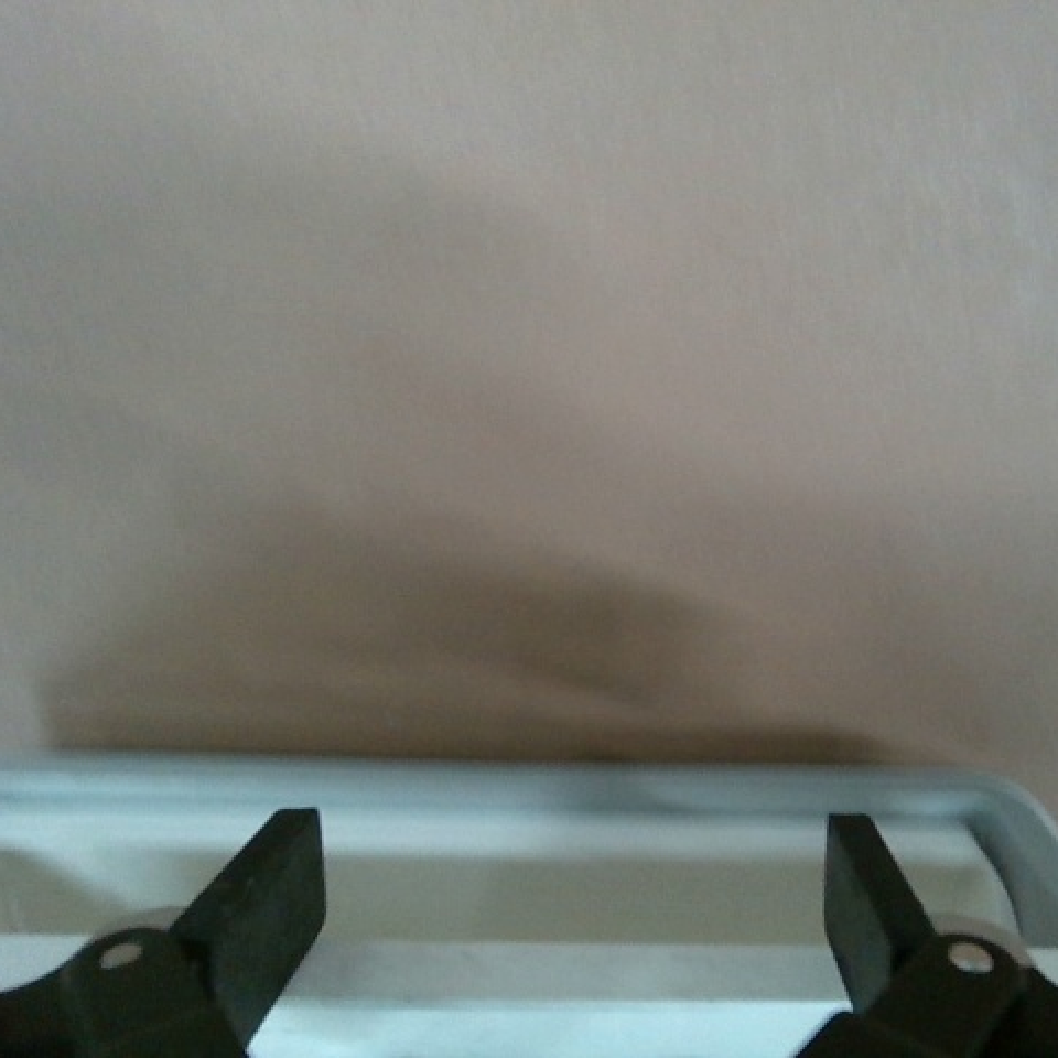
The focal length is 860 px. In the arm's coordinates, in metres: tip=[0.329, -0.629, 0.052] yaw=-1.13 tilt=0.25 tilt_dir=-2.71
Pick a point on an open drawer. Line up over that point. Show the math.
Open drawer: at (580, 796)
Spot straight below the gripper: (588, 703)
Gap right in the image ≈ -0.001 m
Gap up in the image ≈ -0.017 m
Image right, in the arm's axes = (cos(yaw), sin(yaw)) = (cos(-1.13), sin(-1.13)) = (0.427, -0.904)
Image up, in the arm's axes = (-sin(yaw), cos(yaw)) = (0.904, 0.427)
Move = gap right · image right + gap up · image up = -0.001 · (0.427, -0.904) + (-0.017) · (0.904, 0.427) = (-0.016, -0.006) m
New position = tip + move = (0.329, -0.629) + (-0.016, -0.006) = (0.313, -0.635) m
Distance to move = √((-0.016)² + (-0.006)²) = 0.017 m
Lined up before the move (within 0.02 m)? 0.017 < 0.02, so yes
